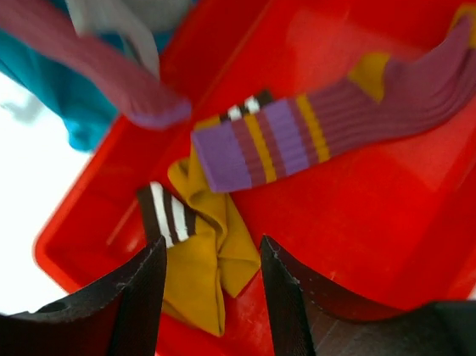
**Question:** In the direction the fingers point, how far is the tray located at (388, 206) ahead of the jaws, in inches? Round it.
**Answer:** About 4 inches.

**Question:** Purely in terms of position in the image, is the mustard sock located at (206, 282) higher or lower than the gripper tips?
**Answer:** Lower.

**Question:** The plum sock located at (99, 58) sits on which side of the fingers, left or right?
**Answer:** Left.

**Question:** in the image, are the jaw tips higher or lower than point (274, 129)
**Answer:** Lower.

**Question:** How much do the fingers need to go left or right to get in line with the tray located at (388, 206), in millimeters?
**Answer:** 153 millimeters right.

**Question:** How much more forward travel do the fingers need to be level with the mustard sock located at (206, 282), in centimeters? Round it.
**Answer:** About 5 centimeters.

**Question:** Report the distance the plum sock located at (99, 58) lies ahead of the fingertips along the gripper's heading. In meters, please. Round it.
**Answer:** About 0.14 meters.

